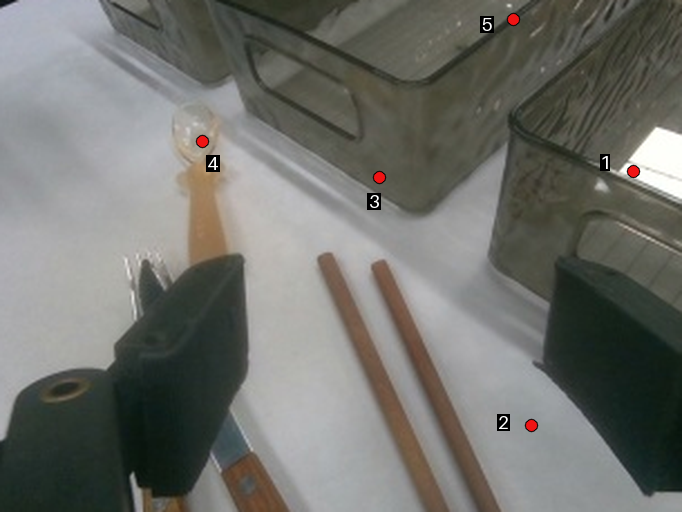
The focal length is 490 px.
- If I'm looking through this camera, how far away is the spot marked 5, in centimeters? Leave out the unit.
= 19.5
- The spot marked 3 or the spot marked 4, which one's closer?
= spot marked 3
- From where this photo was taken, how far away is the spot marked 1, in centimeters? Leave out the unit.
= 23.4
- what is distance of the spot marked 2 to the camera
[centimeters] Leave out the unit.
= 17.4
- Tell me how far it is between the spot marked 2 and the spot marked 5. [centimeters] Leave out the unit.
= 16.0
